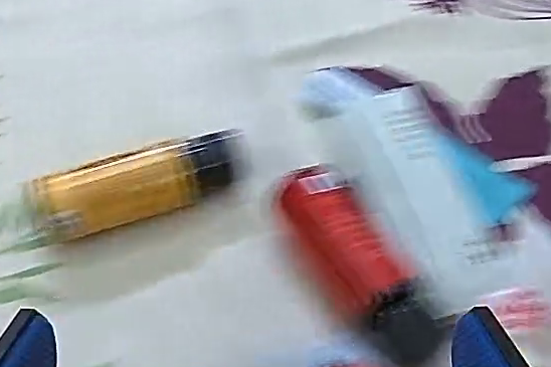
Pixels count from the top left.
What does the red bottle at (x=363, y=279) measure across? 2.4 cm
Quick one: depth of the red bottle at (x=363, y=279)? 17.2 cm
